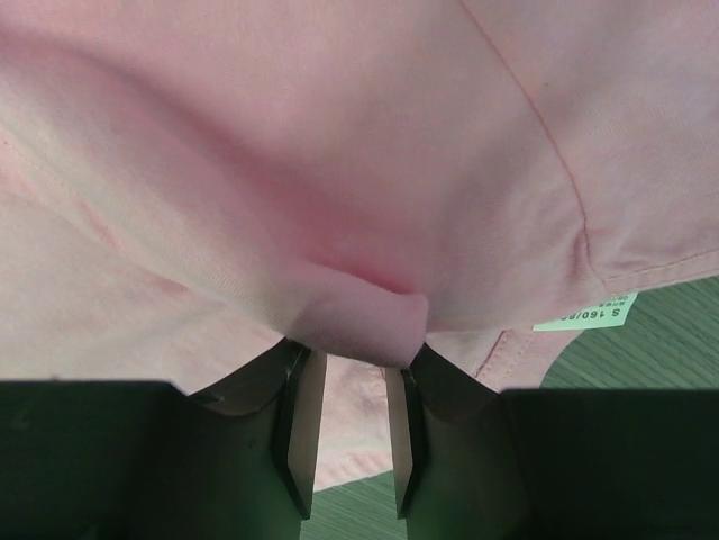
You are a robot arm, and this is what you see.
Q: 0.3 m — is point <157, 145> closer than that to the camera?
a: Yes b: No
A: a
Q: Out of point <64, 248> and point <435, 33>, which is closer in?
a: point <64, 248> b: point <435, 33>
A: b
Q: Estimate the camera's range to point <429, 38>.
a: 0.108 m b: 0.051 m
A: a
Q: Estimate how far point <683, 200> lies from point <107, 195> in the physical scene.
a: 0.161 m b: 0.309 m
A: a
Q: Distance of point <107, 195> from the lens?
a: 0.116 m b: 0.081 m
A: a
Q: Estimate the true distance between point <429, 38> and point <64, 248>.
a: 0.071 m b: 0.131 m
A: b
Q: Estimate the true distance between point <435, 33> and point <84, 64>.
a: 0.773 m b: 0.185 m c: 0.091 m d: 0.378 m
A: c
